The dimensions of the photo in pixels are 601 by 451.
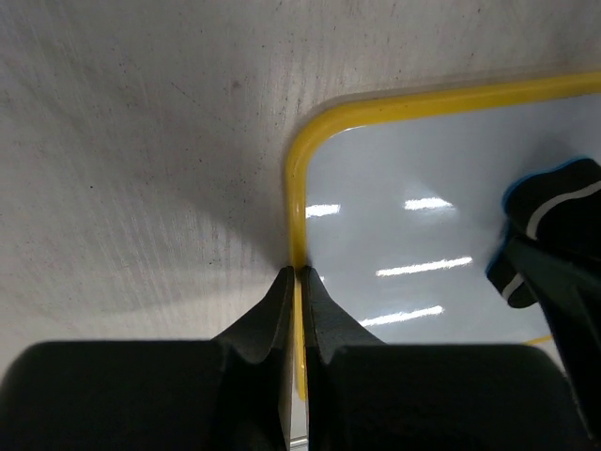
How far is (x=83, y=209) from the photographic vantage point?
4.32 inches

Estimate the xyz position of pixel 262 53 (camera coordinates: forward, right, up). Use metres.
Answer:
(0.090, -0.009, 0.045)

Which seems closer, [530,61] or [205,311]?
[530,61]

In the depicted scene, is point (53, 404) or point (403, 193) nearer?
point (53, 404)

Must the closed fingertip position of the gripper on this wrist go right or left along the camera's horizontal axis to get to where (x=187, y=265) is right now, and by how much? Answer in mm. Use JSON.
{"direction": "left", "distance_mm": 39}

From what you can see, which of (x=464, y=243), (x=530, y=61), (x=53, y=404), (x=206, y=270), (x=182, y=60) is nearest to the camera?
(x=53, y=404)

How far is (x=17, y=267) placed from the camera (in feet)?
0.390

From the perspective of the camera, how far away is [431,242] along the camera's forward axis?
159mm

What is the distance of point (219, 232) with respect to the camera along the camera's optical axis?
129mm

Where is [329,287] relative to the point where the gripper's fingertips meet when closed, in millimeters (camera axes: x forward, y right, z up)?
(15, 16, -7)

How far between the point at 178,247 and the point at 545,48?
0.433 feet

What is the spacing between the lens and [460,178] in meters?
0.135

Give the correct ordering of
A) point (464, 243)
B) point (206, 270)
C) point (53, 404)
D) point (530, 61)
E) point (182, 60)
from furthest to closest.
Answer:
point (464, 243) → point (206, 270) → point (530, 61) → point (182, 60) → point (53, 404)

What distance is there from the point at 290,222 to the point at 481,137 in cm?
7.1

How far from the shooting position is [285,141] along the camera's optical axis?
11.0 centimetres

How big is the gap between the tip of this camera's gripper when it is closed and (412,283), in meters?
0.066

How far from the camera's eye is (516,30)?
0.101 m

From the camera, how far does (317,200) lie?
0.127 metres

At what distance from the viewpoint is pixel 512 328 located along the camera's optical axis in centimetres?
24.6

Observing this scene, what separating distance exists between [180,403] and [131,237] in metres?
0.103

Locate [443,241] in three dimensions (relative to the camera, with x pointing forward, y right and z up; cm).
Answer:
(16.0, 6.4, -0.4)

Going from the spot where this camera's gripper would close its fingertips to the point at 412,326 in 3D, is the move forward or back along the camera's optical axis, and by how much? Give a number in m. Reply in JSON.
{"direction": "forward", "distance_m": 0.062}

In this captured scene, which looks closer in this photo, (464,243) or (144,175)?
(144,175)

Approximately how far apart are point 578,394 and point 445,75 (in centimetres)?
12.7

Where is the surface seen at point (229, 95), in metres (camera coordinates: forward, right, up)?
(0.096, -0.018, 0.036)

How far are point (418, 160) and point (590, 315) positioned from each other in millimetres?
83
